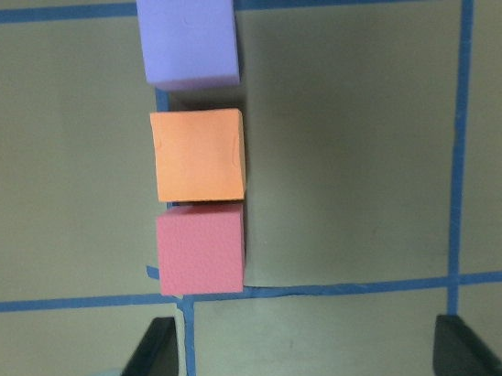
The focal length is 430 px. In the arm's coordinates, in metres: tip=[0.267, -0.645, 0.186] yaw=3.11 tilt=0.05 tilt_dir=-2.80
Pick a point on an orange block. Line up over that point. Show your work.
Orange block: pixel (200, 154)
Going straight down, the gripper lands at: (283, 217)
Gap right in the image ≈ -0.060 m
Gap up in the image ≈ 0.056 m
Image right, in the arm's axes = (cos(yaw), sin(yaw)) = (cos(3.11), sin(3.11)) = (-1.000, 0.032)
Image up, in the arm's axes = (-sin(yaw), cos(yaw)) = (-0.032, -1.000)
Move = gap right * image right + gap up * image up = -0.060 * (-1.000, 0.032) + 0.056 * (-0.032, -1.000) = (0.058, -0.058) m
New position = tip + move = (0.267, -0.645) + (0.058, -0.058) = (0.325, -0.703) m
Distance to move = sqrt(0.058^2 + (-0.058)^2) = 0.082 m
Already lined up (within 0.02 m)? 0.082 >= 0.02, so no
